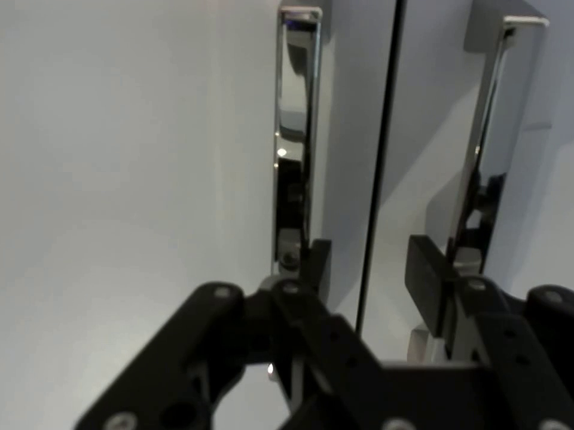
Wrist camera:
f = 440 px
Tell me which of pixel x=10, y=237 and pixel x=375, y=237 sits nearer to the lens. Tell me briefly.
Pretty sure it's pixel x=375, y=237.
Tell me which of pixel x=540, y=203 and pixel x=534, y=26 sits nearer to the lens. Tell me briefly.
Pretty sure it's pixel x=534, y=26.
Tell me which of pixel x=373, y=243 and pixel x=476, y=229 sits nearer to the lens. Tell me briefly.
Pretty sure it's pixel x=476, y=229.
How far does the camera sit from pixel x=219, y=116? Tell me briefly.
Its depth is about 179 mm.
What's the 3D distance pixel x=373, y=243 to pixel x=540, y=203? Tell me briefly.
I'd say 69 mm.
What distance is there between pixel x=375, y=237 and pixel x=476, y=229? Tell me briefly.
I'd say 50 mm.
